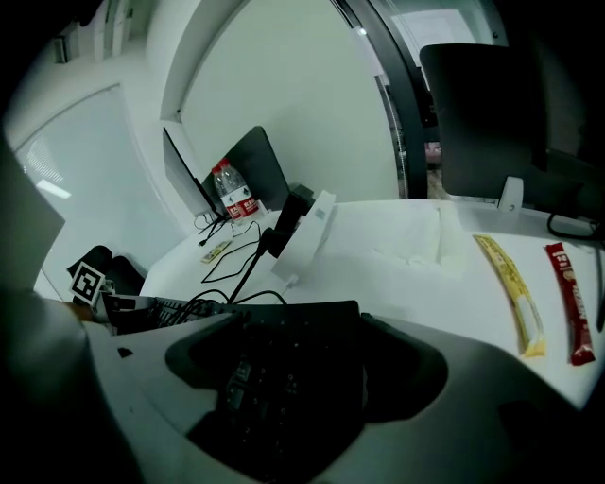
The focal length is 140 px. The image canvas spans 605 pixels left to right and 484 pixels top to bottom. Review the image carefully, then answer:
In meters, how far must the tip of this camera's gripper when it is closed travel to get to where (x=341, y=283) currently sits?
0.062

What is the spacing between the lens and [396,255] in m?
0.143

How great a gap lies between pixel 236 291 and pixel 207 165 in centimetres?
110.7

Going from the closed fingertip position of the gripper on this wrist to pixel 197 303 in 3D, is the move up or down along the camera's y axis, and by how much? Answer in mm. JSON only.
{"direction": "down", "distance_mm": 19}

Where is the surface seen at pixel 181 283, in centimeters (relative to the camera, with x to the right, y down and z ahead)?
(-31.3, 10.2, 29.8)

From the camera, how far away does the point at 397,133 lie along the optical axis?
0.312m

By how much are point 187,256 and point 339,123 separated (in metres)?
0.716

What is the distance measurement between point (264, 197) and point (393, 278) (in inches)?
16.87

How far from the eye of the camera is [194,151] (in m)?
0.850

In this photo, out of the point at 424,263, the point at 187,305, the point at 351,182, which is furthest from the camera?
the point at 351,182

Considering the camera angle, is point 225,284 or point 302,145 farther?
point 302,145

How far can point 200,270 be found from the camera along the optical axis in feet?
1.017

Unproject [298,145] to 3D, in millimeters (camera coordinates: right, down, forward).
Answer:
(-17, -361, 462)

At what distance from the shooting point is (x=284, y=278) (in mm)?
150

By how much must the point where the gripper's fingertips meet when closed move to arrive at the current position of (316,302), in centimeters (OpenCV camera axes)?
(2.0, 0.6, 3.0)

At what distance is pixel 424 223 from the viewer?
163 mm

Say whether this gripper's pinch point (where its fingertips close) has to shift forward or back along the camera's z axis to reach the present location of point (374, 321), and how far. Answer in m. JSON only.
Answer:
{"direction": "back", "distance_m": 0.022}

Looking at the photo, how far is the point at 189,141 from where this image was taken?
0.801 meters

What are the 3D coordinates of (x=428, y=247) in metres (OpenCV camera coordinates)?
(0.143, 0.004, 0.131)

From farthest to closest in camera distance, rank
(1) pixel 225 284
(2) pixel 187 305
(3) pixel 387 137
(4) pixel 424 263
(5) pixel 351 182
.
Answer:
(5) pixel 351 182
(3) pixel 387 137
(1) pixel 225 284
(2) pixel 187 305
(4) pixel 424 263

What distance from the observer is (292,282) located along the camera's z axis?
142 mm

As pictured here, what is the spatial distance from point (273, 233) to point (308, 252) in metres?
0.047

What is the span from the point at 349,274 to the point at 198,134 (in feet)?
4.041

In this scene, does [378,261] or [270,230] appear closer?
[378,261]

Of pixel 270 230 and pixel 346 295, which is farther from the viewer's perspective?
pixel 270 230

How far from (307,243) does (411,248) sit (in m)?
0.122

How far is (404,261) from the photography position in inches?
5.24
